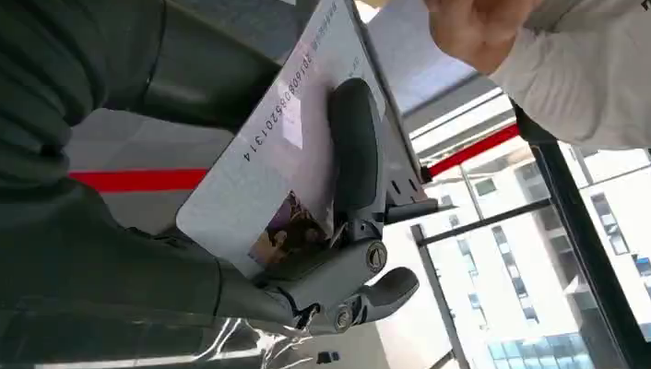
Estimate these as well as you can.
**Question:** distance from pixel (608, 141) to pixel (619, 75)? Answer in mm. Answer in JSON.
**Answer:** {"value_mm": 115}

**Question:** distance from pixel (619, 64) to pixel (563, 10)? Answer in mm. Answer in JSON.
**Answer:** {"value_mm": 132}

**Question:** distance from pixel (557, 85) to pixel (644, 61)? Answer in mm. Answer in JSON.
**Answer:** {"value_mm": 138}

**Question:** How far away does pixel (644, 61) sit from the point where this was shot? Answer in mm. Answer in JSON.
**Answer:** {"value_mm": 597}

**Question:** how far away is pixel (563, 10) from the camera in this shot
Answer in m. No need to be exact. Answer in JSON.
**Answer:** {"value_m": 0.65}

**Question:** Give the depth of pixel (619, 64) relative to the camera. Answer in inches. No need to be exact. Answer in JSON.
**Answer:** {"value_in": 24}

